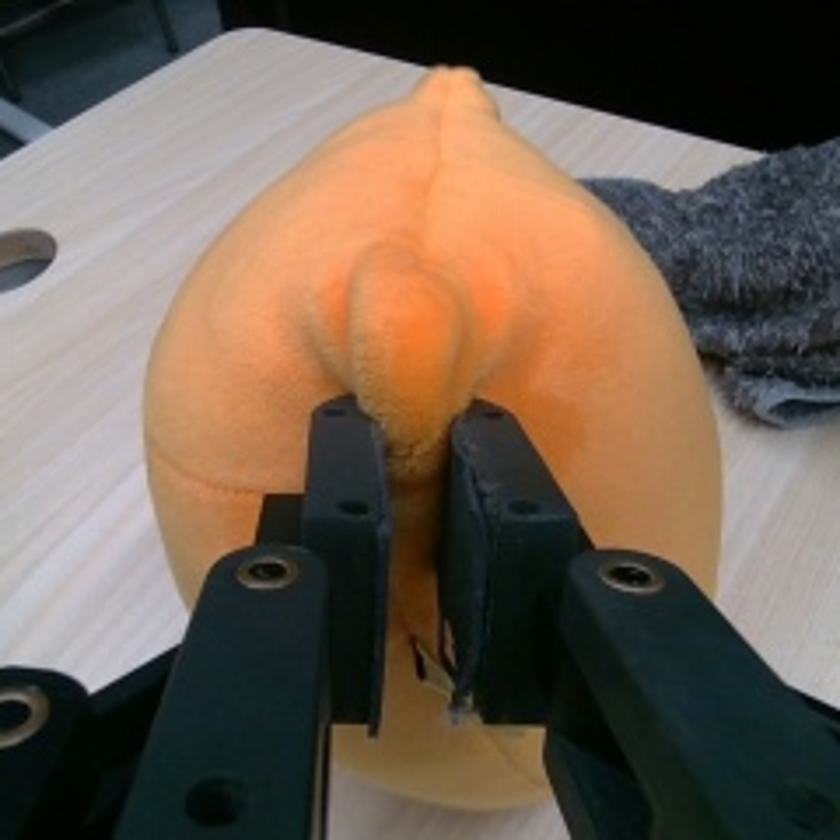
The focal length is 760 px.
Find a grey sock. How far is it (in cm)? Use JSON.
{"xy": [831, 253], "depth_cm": 22.2}
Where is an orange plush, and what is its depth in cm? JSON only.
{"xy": [421, 281], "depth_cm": 9.4}
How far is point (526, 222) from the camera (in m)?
0.11
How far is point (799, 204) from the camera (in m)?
0.24
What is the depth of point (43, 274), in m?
0.35
